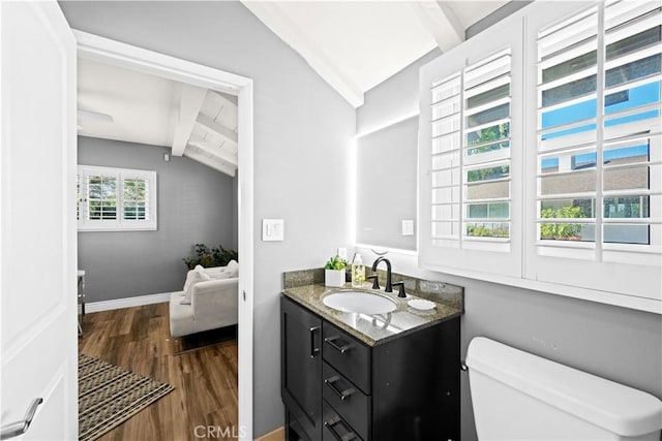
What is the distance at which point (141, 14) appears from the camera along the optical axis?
1.36 metres

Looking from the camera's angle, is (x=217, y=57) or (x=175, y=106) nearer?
(x=217, y=57)

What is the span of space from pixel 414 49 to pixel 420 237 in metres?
1.02

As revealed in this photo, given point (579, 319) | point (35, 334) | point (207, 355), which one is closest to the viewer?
point (35, 334)

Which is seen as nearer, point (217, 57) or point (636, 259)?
point (636, 259)

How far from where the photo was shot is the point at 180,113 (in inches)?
114

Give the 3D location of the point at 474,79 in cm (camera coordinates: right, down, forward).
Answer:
(65, -64, 133)

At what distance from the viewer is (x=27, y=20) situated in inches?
30.7

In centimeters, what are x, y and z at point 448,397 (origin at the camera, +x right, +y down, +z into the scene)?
(54, 82, 136)

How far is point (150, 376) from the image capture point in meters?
2.41

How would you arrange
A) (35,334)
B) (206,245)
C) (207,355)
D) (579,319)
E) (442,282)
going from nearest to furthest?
(35,334) → (579,319) → (442,282) → (207,355) → (206,245)

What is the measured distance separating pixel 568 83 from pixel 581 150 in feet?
0.82

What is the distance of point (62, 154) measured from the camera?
104 cm

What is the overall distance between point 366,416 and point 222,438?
3.95 ft

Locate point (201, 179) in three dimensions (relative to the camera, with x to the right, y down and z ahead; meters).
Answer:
(-2.18, -0.69, 4.91)

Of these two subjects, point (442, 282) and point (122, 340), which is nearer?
point (442, 282)

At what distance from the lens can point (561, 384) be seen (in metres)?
0.94

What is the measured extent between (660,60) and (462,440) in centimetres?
166

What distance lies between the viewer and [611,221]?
0.88 metres

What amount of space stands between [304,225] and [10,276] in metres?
1.32

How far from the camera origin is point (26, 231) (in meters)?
0.78

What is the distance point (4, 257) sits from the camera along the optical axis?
67 cm

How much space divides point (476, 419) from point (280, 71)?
6.51ft
